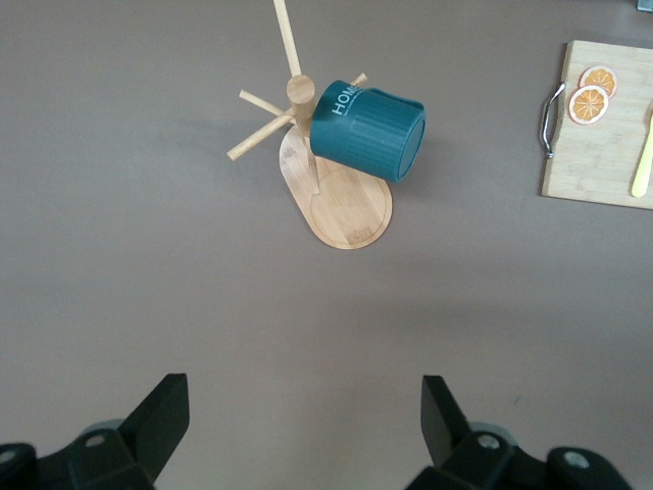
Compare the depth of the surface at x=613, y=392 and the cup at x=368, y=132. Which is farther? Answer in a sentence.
Comparing the surface at x=613, y=392 with the cup at x=368, y=132, the object at greater depth is the surface at x=613, y=392.
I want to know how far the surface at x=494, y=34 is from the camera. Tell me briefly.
The surface at x=494, y=34 sits 24.1 inches from the camera.
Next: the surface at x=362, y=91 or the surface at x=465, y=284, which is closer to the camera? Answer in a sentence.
Of the surface at x=362, y=91 and the surface at x=465, y=284, the camera is closer to the surface at x=362, y=91.
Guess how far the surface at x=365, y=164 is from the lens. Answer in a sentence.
From the lens, the surface at x=365, y=164 is about 15.4 inches away.
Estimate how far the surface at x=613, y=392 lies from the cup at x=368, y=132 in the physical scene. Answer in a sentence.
The 3D distance between the cup at x=368, y=132 and the surface at x=613, y=392 comes to 26.0 inches.
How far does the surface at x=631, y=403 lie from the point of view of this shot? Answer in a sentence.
Relative to the camera, the surface at x=631, y=403 sits at a depth of 27.0 inches.
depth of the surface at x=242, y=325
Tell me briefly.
The depth of the surface at x=242, y=325 is 25.7 inches.
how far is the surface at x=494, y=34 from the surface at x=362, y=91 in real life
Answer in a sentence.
The surface at x=362, y=91 and the surface at x=494, y=34 sit about 14.3 inches from each other.
